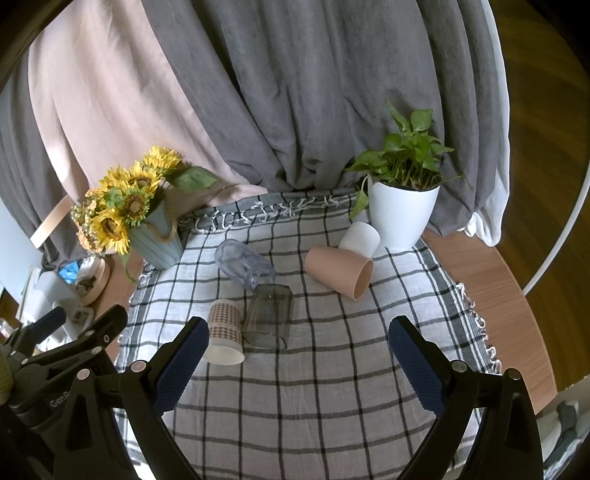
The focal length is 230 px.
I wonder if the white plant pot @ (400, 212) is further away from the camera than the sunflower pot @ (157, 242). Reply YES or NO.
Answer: NO
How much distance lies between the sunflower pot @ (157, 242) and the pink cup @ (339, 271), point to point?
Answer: Roughly 39.4 centimeters in a straight line.
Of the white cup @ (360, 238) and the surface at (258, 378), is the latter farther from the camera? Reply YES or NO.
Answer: NO
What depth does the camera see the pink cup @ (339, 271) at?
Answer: The pink cup @ (339, 271) sits about 35.6 centimeters away.
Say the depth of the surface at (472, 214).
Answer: Close to 41.3 centimeters.
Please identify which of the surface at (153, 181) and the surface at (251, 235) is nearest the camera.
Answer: It's the surface at (153, 181).
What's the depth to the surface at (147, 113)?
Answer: It's 34.1 centimeters away.
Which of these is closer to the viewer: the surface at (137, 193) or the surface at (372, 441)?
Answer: I'd say the surface at (372, 441).
